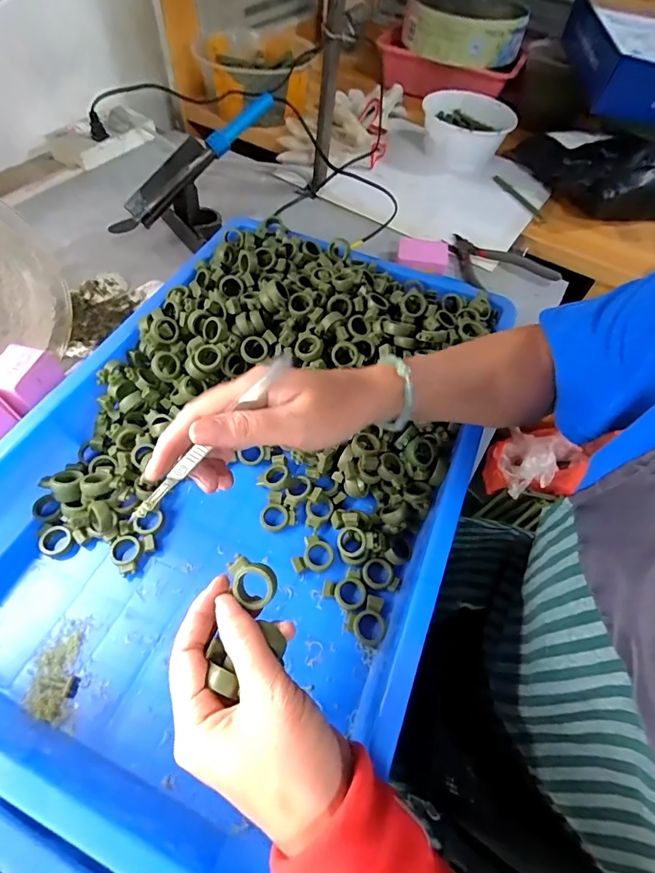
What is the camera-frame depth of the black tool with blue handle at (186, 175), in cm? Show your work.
Opposite edges: (120, 234), (263, 94)
True size across the line of sight ≈ 27.7 cm
Size in the image = √((263 − 120)² + (234 − 94)²) = 200 px
Focal length ≈ 420 px
Distance = focal length × true size / size in the image = 420 × 27.7 / 200 = 58.2 cm
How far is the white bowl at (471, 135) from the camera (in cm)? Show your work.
Opposite edges: (424, 126), (516, 126)
True size across the line of sight ≈ 17.8 cm
Size in the image = 516 − 424 = 92 px
Distance = focal length × true size / size in the image = 420 × 17.8 / 92 = 81.3 cm
